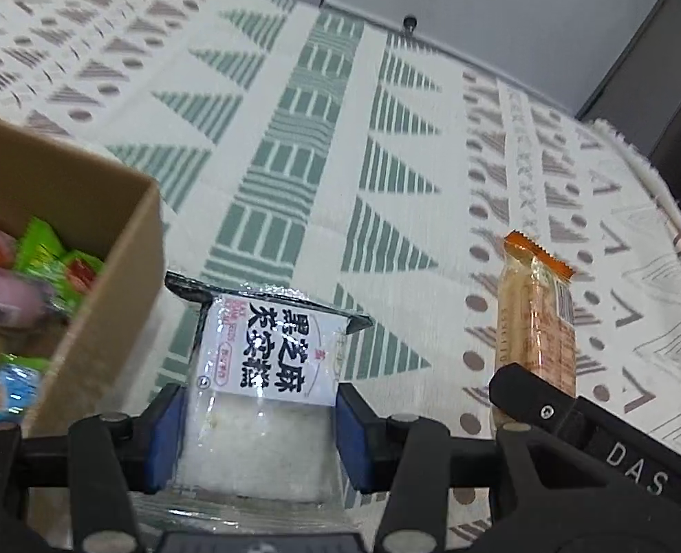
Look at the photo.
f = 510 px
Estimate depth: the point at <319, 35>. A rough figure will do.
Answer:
about 50 centimeters
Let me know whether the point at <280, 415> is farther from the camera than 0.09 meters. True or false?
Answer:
true
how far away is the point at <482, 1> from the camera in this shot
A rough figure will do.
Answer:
about 132 centimeters
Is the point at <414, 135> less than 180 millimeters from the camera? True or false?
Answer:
false
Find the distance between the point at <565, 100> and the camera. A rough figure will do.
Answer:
about 150 centimeters
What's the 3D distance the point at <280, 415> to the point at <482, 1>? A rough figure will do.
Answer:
about 152 centimeters
